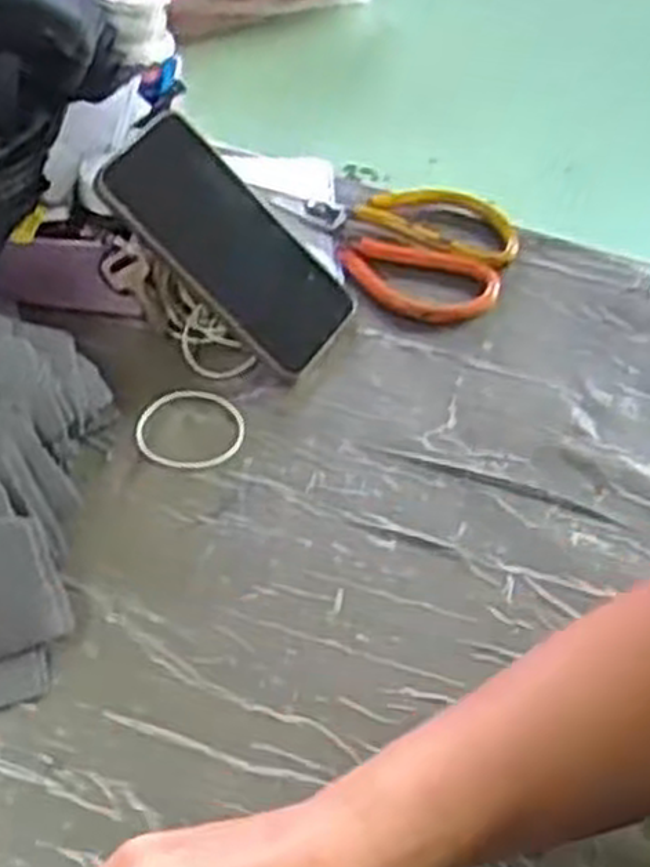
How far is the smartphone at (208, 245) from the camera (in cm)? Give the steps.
Opposite edges: (130, 142), (326, 347)
Physical size across the line of sight ≈ 16.3 cm
Apparent size = √((326 - 130)² + (347 - 142)²) = 284 px
Focal length ≈ 1070 px
Distance = focal length · physical size / apparent size = 1070 · 16.3 / 284 = 61.4 cm
